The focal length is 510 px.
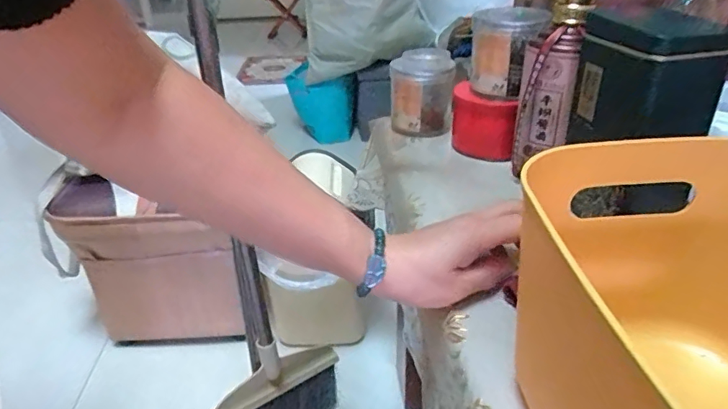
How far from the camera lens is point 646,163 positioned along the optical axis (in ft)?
0.98

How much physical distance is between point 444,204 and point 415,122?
7.52 inches

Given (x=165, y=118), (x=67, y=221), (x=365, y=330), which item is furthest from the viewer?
(x=365, y=330)

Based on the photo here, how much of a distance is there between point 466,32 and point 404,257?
1.56 m

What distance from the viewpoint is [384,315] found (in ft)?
3.51

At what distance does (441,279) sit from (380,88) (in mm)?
1683

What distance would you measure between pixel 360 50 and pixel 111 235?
1.21 m

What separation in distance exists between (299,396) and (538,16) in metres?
0.57

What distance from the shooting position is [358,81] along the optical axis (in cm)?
200.0

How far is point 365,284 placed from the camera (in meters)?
0.37

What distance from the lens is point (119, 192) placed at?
0.87m

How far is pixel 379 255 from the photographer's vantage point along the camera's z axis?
0.37m

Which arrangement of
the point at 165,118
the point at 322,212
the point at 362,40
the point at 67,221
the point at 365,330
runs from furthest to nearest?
the point at 362,40
the point at 365,330
the point at 67,221
the point at 322,212
the point at 165,118

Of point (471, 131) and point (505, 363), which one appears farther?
point (471, 131)

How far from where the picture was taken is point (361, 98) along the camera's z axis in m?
2.03

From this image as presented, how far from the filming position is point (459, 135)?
2.097ft

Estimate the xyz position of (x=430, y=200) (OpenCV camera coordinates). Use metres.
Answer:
(0.069, -0.004, 0.526)

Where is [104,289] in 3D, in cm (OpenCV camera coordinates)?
(-49.7, 16.2, 95.7)

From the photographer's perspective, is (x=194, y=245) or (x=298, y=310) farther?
(x=298, y=310)

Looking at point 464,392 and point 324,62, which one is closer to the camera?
point 464,392

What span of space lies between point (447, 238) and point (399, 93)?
1.080 feet

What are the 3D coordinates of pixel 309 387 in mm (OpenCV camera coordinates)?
(-78, 260, 726)

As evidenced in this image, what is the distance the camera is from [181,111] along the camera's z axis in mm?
317
